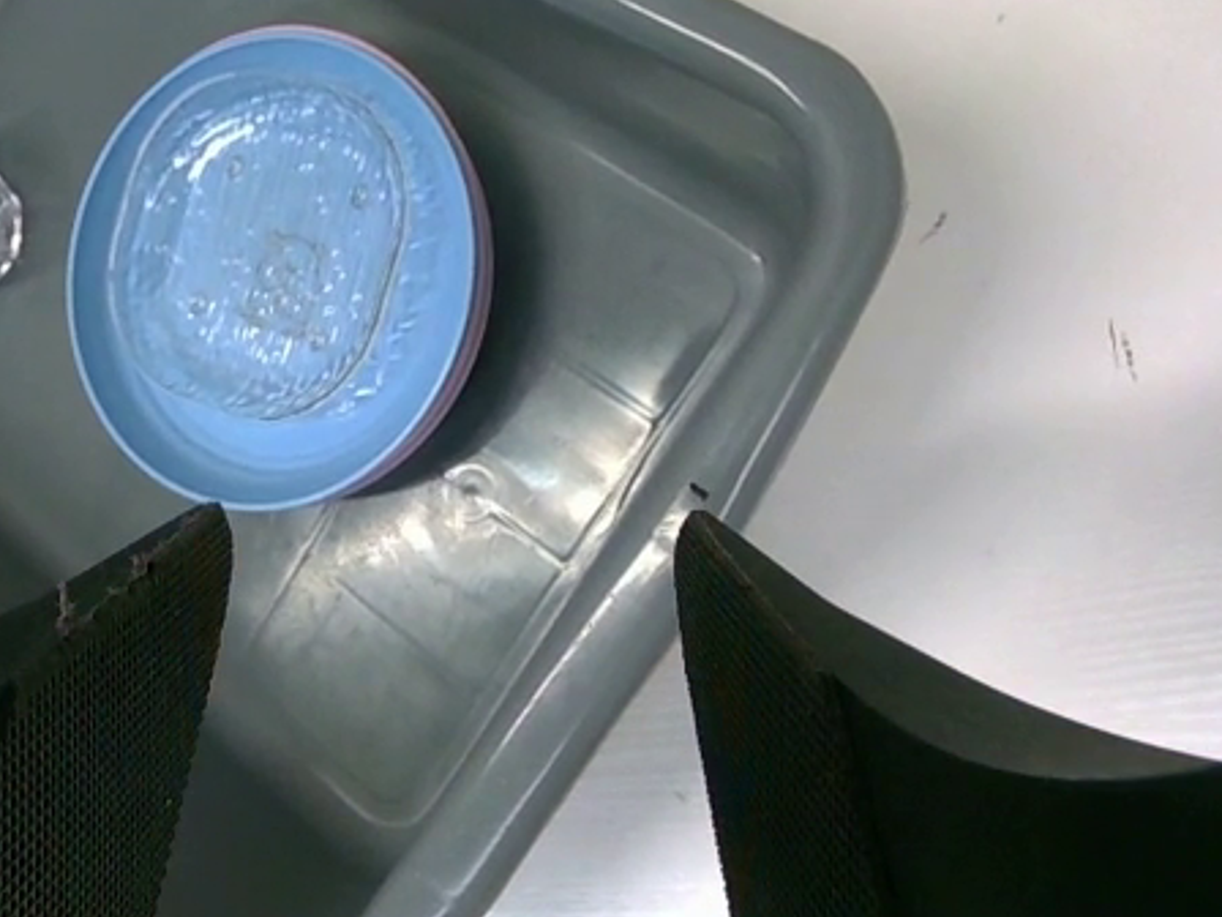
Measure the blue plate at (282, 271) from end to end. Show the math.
Physical size ~ 19.6 cm
Endpoints: (278, 28), (278, 508)
Apparent size = 508 - 28 = 480 px
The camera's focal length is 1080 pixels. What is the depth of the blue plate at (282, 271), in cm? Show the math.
Distance = focal length * physical size / apparent size = 1080 * 19.6 / 480 = 44.1 cm
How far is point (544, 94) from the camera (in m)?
0.432
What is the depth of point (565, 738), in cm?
28.8
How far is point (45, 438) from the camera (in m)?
0.533
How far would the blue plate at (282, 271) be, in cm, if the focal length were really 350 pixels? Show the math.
Distance = focal length * physical size / apparent size = 350 * 19.6 / 480 = 14.3 cm
